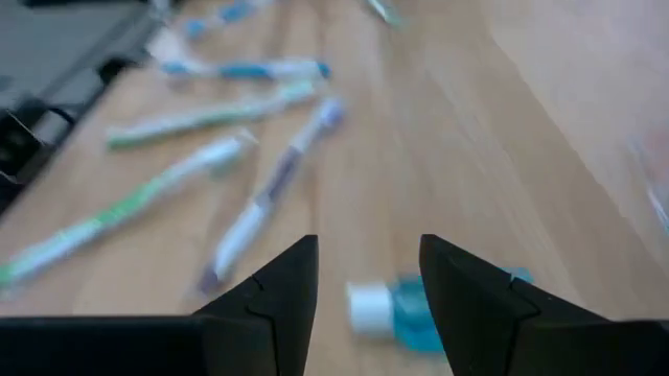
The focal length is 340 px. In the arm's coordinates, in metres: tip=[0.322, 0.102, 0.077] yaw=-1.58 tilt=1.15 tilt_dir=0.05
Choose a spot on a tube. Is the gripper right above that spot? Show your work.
Tube: at (402, 307)
Spot straight below the gripper: (376, 330)
Offset right in the image ≈ 0.013 m
Offset up in the image ≈ 0.008 m
Image right, in the arm's axes = (cos(yaw), sin(yaw)) = (cos(-1.58), sin(-1.58)) = (-0.009, -1.000)
Image up, in the arm's axes = (-sin(yaw), cos(yaw)) = (1.000, -0.009)
Move = offset right × image right + offset up × image up = 0.013 × (-0.009, -1.000) + 0.008 × (1.000, -0.009) = (0.008, -0.013) m
New position = tip + move = (0.322, 0.102) + (0.008, -0.013) = (0.330, 0.089) m
Length of the move = √(0.008² + (-0.013)²) = 0.015 m
Lined up (within 0.02 m)? 0.015 < 0.02, so yes
